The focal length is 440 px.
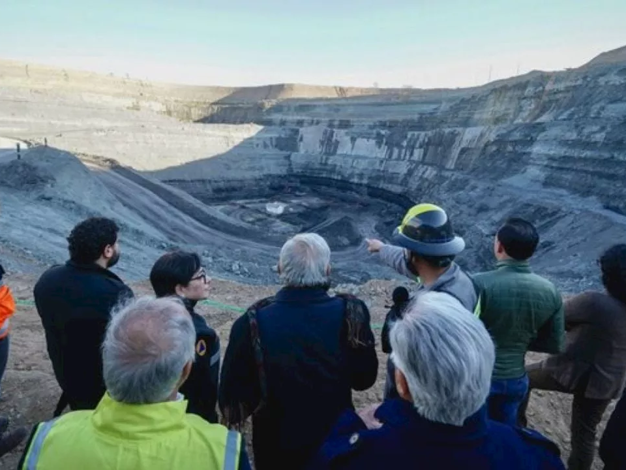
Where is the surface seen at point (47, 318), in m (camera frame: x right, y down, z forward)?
(-1.64, 0.52, 2.78)

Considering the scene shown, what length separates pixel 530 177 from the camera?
71.9ft

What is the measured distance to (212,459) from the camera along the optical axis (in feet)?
4.65

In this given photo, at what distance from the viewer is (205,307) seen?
7.93m

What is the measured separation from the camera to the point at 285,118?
49.0 metres

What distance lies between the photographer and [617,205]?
16.7 meters

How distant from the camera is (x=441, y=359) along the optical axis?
1.23 m

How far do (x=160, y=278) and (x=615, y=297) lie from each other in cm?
289

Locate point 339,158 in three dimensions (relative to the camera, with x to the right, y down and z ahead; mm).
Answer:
(2548, -7217, 41364)

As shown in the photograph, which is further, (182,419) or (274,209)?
(274,209)

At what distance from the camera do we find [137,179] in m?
26.2

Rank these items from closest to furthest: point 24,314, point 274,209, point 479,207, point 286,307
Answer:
point 286,307 < point 24,314 < point 479,207 < point 274,209

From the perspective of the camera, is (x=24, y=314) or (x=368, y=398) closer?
(x=368, y=398)

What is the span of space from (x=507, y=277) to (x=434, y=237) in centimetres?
64

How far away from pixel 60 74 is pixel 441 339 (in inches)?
2496

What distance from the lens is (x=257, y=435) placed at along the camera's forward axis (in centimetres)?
243

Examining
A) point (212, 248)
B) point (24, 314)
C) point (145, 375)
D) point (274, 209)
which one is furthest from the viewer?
point (274, 209)

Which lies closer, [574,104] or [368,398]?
[368,398]

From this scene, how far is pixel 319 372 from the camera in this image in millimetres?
2212

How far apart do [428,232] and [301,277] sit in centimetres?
76

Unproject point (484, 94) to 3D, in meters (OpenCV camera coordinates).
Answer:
(12.55, -10.20, 31.26)

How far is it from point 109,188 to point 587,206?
21.9m

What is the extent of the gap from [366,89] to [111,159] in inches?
1893
